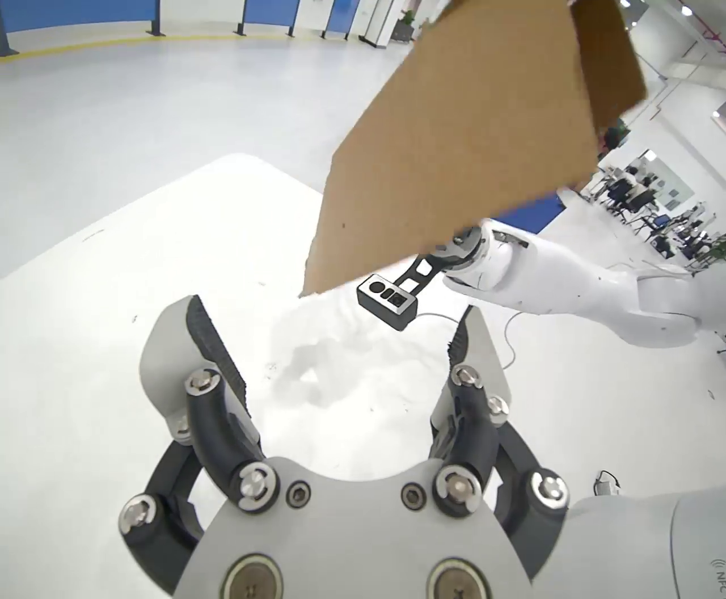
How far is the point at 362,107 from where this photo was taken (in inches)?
128.33

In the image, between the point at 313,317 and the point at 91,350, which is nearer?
the point at 91,350

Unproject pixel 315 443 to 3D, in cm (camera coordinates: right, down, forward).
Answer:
(-4.3, 15.6, 30.7)

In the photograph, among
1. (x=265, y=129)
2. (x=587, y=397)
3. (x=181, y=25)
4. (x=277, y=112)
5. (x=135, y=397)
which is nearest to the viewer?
(x=135, y=397)

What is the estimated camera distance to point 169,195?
1.412ft

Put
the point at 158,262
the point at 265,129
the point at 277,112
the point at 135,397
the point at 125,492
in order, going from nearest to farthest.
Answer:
the point at 125,492 → the point at 135,397 → the point at 158,262 → the point at 265,129 → the point at 277,112

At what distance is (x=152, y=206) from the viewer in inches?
15.96

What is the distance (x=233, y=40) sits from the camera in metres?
3.00

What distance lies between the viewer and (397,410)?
37.0 cm

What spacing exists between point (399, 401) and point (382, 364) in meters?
0.06

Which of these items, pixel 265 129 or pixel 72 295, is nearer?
pixel 72 295

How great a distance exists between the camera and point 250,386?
0.32 metres

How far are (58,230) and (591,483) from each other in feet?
9.13

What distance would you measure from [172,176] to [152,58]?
1683 mm

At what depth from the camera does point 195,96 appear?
195.3 cm

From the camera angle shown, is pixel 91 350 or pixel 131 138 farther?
pixel 131 138

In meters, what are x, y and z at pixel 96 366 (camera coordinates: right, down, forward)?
(-0.264, 0.061, 0.264)

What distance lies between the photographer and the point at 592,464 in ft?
4.66

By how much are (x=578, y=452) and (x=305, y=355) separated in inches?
73.33

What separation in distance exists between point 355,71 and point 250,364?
5468 millimetres

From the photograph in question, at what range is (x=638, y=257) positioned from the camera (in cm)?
446.3

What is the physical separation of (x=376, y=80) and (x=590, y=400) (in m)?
5.31

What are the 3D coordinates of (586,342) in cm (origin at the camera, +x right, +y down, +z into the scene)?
(192.0, 29.8, 215.3)
